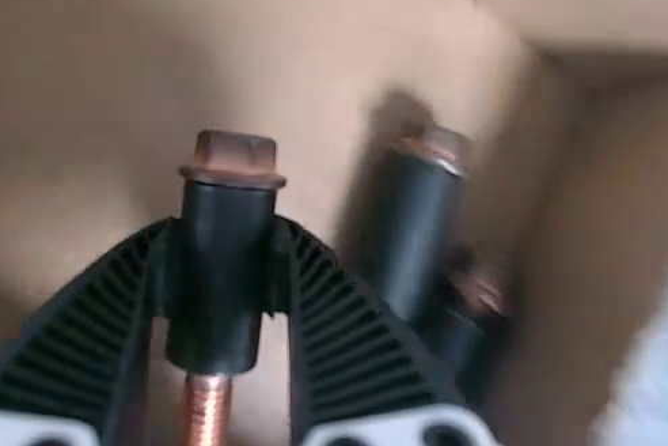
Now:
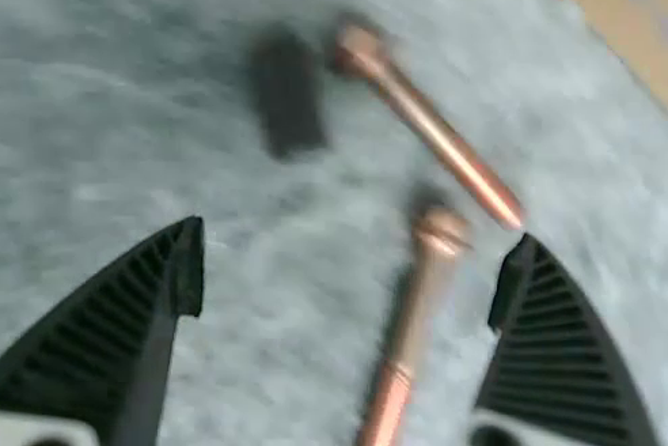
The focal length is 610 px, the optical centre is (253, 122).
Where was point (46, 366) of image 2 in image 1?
on the gripper
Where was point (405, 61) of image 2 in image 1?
out of view
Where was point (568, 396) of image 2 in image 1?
on the gripper
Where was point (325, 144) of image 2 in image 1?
out of view
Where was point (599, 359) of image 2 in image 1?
on the gripper
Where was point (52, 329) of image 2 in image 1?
on the gripper
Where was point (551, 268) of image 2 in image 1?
on the gripper
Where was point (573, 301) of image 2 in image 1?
on the gripper
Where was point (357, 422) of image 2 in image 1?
out of view
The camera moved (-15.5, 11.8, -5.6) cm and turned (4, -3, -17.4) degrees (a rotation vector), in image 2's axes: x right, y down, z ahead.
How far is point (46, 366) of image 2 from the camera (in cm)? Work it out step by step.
Same point in image 1: it moves with the camera, so can't triangulate
Estimated depth: about 8.4 cm
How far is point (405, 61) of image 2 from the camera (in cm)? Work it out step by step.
Same point in image 1: out of view, so can't triangulate
Estimated depth: about 19.3 cm
